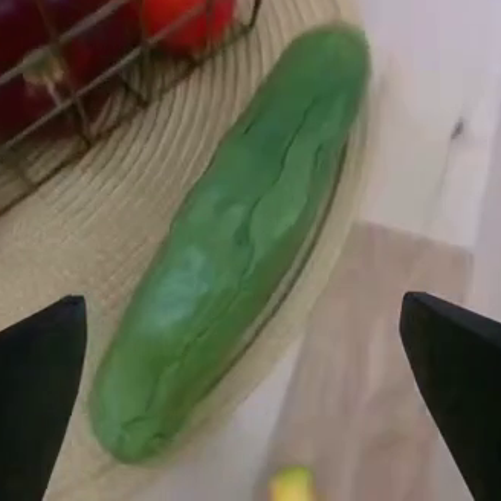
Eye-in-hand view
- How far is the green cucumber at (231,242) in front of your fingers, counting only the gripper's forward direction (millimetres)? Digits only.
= 34
